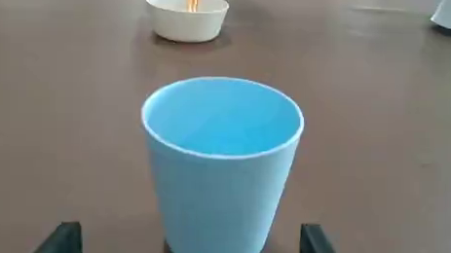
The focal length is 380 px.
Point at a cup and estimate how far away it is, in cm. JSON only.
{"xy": [223, 185], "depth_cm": 15.6}
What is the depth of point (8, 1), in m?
0.63
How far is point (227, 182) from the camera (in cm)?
15.5
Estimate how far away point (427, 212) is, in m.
0.26
